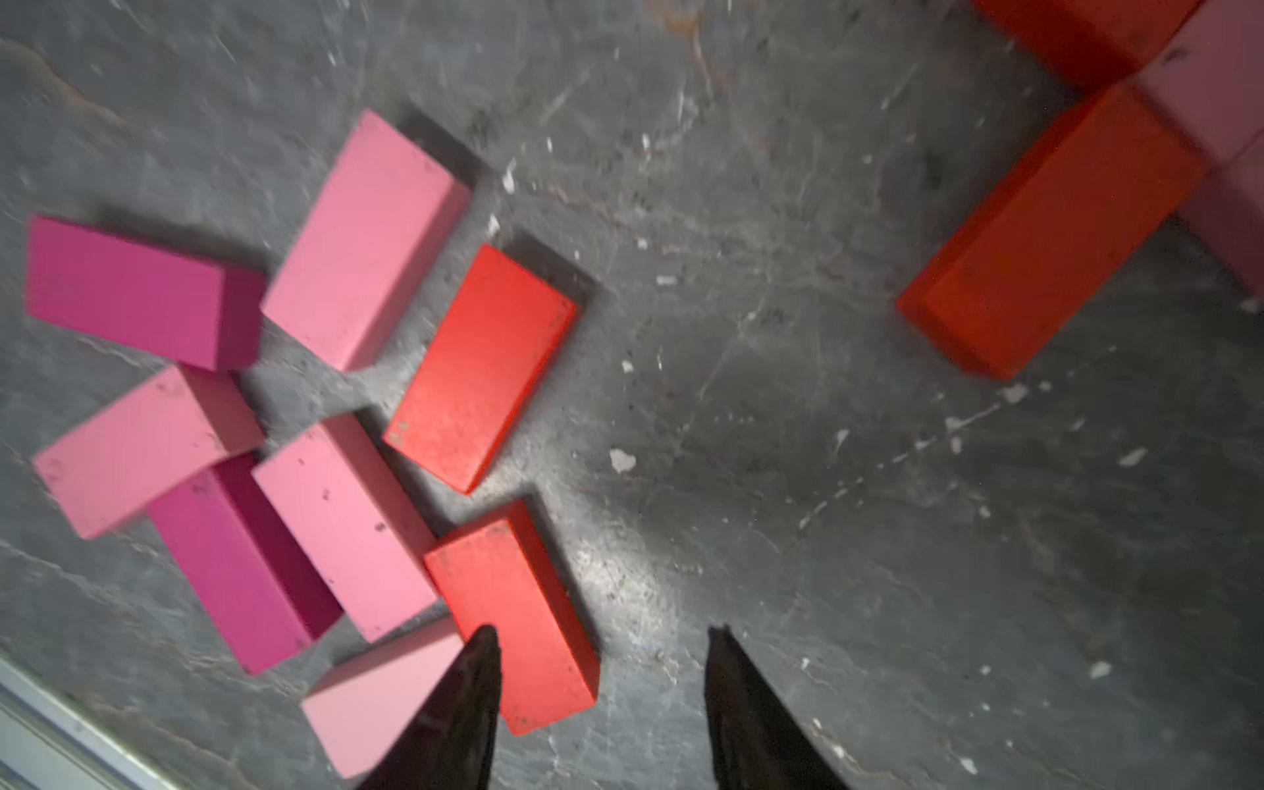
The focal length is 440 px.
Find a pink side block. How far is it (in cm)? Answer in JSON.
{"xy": [147, 297], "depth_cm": 12.7}
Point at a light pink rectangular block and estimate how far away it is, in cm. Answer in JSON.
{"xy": [388, 209], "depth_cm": 11.8}
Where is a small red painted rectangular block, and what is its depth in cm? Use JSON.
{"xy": [507, 322], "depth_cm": 11.9}
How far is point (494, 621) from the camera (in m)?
0.13
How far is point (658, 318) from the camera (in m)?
0.13
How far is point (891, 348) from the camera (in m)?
0.13
